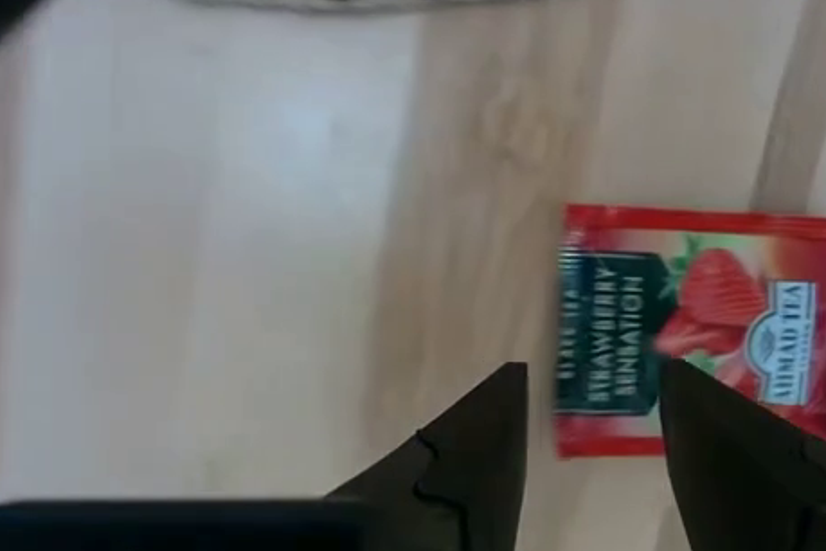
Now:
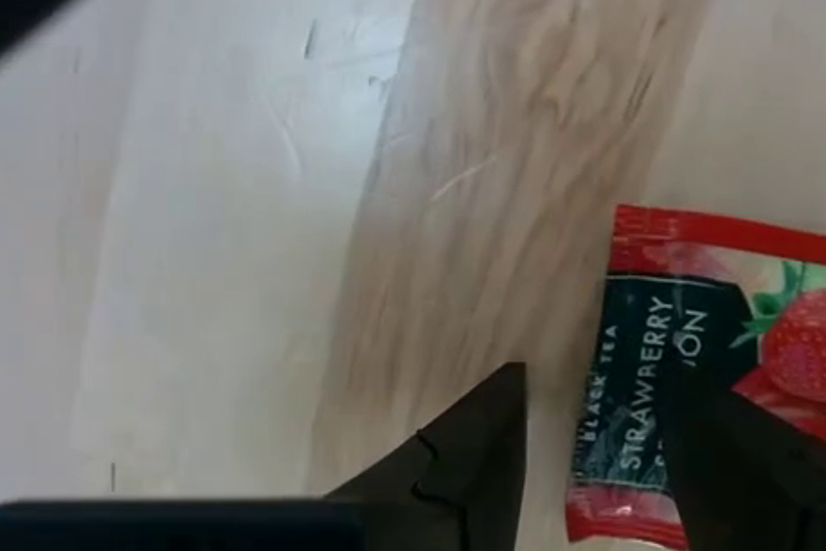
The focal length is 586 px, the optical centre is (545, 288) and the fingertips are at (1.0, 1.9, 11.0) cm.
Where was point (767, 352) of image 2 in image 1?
[683, 297]
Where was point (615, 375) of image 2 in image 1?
[581, 331]
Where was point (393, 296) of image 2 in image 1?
[412, 303]
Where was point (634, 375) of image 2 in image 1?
[591, 328]
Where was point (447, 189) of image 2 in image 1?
[442, 222]
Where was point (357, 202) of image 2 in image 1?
[379, 237]
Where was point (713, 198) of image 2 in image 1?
[629, 195]
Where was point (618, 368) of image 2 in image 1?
[582, 326]
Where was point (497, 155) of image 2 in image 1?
[476, 191]
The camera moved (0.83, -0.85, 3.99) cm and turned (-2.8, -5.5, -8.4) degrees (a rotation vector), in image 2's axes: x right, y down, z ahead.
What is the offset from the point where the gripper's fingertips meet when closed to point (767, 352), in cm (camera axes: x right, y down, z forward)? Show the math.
In image 1: (683, 297)
Lens distortion: small
Corrected for the turn = (683, 297) rotated by (2.8, 5.5, 8.4) degrees = (743, 293)
Parallax in y = 293 − 352 = -59 px
Pixels from centre = 293 − 288 = 5 px
Depth = (focal length × move down − pixels from centre × move ahead) / parallax = (586 × (-0.85) − 5 × 3.99) / (-59) = (-498.1 − 19.95) / (-59) = -518.05 / (-59) = 8.8 cm
Right of the camera = (x − centre x) × depth / focal length = (767 − 545) × 8.8 / 586 = 3.3 cm
Down from the camera = (y − centre y) × depth / focal length = (352 − 288) × 8.8 / 586 = 1.0 cm
From the fingertips = (right, down, depth) − fingertips = (3.3, 1.0, 8.8) − (1.0, 1.9, 11.0) = (2.3, -0.9, -2.2) cm
Would closing now pinch that exact spot? maybe
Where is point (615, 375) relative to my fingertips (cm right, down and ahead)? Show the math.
In image 1: (581, 331)
Lens distortion: small
Corrected for the turn = (581, 331) rotated by (2.8, 5.5, 8.4) degrees = (633, 312)
Parallax in y = 312 − 375 = -63 px
Pixels from centre = 312 − 288 = 24 px
Depth = (focal length × move down − pixels from centre × move ahead) / parallax = (586 × (-0.85) − 24 × 3.99) / (-63) = (-498.1 − 95.76) / (-63) = -593.86 / (-63) = 9.4 cm
Right of the camera = (x − centre x) × depth / focal length = (615 − 545) × 9.4 / 586 = 1.1 cm
Down from the camera = (y − centre y) × depth / focal length = (375 − 288) × 9.4 / 586 = 1.4 cm
From the fingertips = (right, down, depth) − fingertips = (1.1, 1.4, 9.4) − (1.0, 1.9, 11.0) = (0.1, -0.5, -1.6) cm
Would closing now pinch that exact spot? maybe
